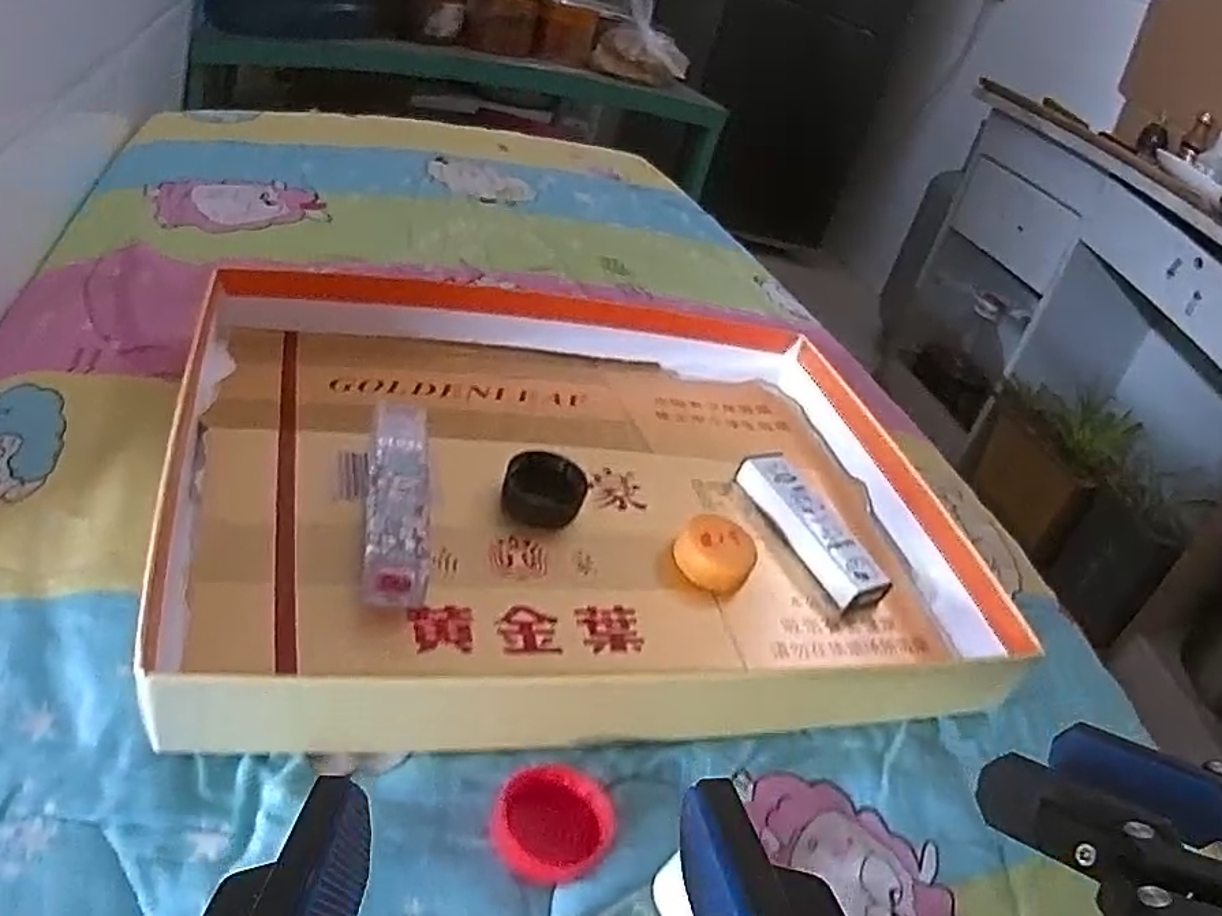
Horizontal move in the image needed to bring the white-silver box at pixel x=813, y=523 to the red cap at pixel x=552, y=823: left.
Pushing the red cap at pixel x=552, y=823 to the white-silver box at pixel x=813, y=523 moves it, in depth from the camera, farther
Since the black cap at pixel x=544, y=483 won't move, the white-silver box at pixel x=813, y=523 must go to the left in the image to meet it.
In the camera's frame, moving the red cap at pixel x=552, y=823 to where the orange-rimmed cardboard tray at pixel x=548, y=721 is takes 0.1 centimetres left, 2.6 centimetres up and 0.9 centimetres forward.
